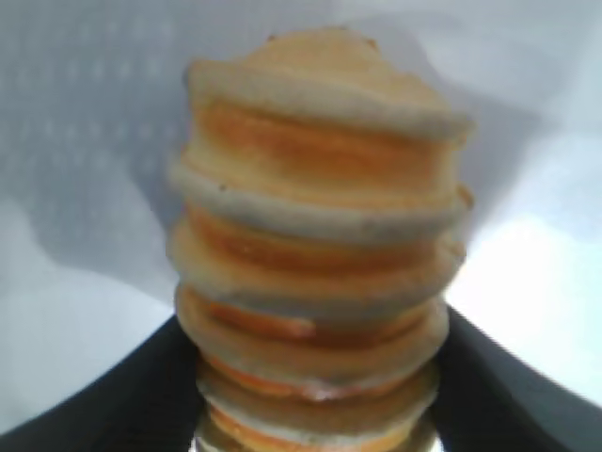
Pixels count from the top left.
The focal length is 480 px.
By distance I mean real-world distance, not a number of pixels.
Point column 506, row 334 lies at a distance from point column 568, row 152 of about 5.6 centimeters.
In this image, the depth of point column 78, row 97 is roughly 11.4 centimeters.
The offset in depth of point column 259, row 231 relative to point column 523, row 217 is -4.1 centimeters.
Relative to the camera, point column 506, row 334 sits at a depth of 14.1 centimeters.
